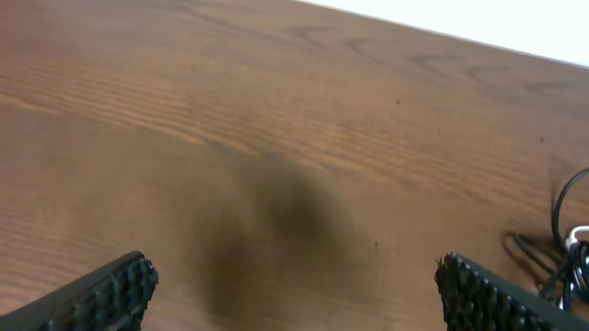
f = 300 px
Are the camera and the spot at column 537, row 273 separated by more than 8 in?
yes

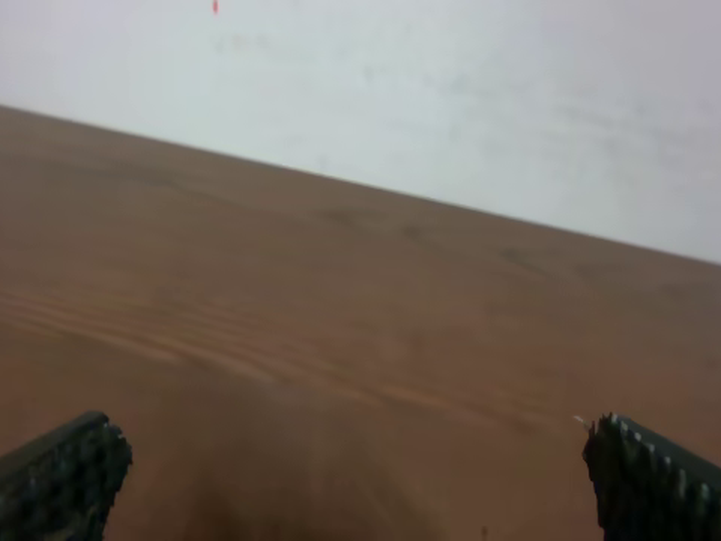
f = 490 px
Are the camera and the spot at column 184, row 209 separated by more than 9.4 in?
yes

